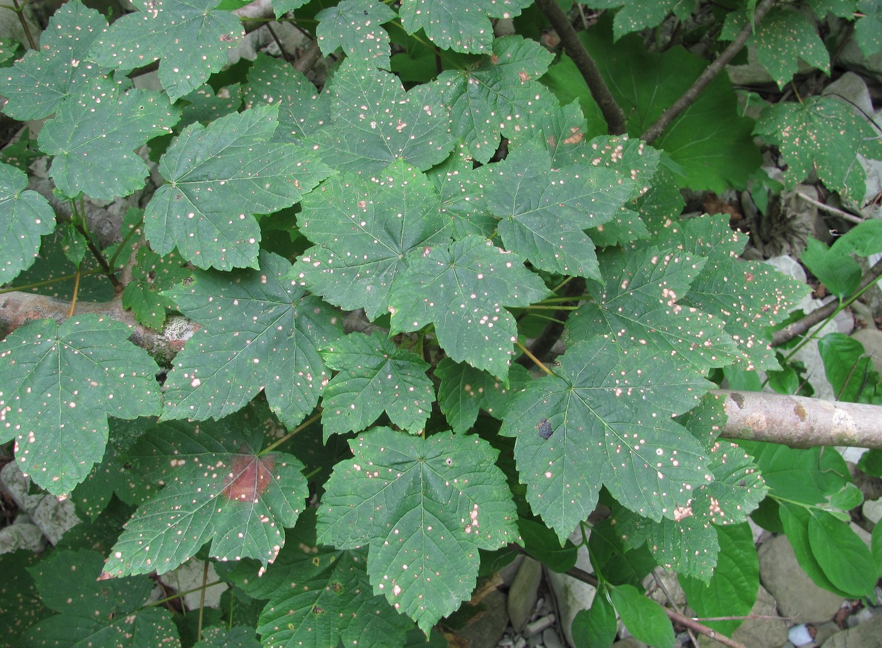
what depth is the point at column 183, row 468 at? The point at column 183, row 468 lies at roughly 526 millimeters from the camera.
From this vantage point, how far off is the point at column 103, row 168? Along the camera's viewing axis, the point at column 103, row 168 is 504 millimeters out.
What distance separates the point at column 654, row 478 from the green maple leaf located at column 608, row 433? Between the point at column 654, row 478 and the green maple leaf located at column 608, row 433, the distance is 39 millimeters.
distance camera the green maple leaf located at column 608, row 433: The depth at the green maple leaf located at column 608, row 433 is 488 millimeters.
